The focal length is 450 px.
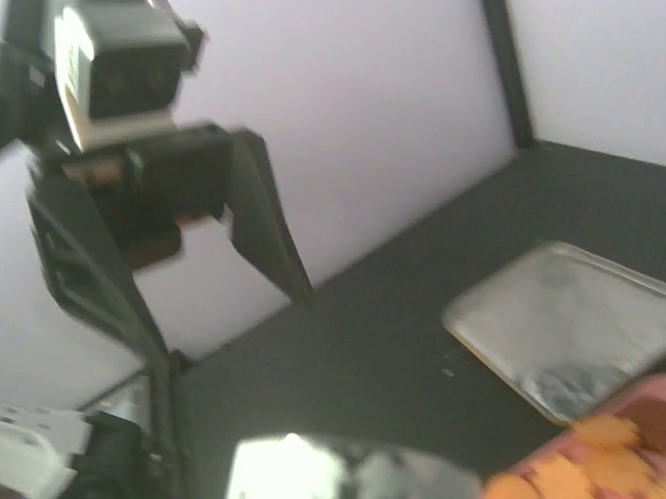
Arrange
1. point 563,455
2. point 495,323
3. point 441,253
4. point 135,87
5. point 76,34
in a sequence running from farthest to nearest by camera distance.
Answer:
1. point 441,253
2. point 495,323
3. point 563,455
4. point 135,87
5. point 76,34

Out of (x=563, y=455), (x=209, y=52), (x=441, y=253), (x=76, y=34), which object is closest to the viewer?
(x=76, y=34)

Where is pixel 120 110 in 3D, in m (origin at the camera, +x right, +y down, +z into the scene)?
(-0.095, -0.062, 0.198)

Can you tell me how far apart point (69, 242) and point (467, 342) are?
42.3cm

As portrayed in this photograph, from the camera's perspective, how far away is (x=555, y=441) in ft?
1.278

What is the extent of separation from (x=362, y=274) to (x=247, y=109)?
29.9cm

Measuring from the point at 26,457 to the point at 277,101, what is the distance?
0.519 metres

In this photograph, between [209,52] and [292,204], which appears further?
[292,204]

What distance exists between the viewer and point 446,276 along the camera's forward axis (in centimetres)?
61.6

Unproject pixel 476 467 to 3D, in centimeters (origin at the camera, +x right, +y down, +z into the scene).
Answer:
(12.6, 19.2, 40.0)

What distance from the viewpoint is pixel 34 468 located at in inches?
14.45

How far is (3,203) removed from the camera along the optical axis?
56.8 centimetres

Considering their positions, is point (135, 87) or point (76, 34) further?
point (135, 87)

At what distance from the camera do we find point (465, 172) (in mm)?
834

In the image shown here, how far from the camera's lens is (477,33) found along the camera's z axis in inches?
28.95

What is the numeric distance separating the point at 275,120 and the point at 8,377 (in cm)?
56.2

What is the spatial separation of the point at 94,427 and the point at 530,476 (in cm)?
38.7

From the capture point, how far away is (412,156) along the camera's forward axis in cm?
77.9

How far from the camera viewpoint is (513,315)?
50.9 cm

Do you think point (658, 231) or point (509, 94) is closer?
point (658, 231)

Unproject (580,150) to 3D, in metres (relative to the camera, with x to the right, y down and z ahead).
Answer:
(0.389, -0.157, 0.723)

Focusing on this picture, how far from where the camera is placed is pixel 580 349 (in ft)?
1.452

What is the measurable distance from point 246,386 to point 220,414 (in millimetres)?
48
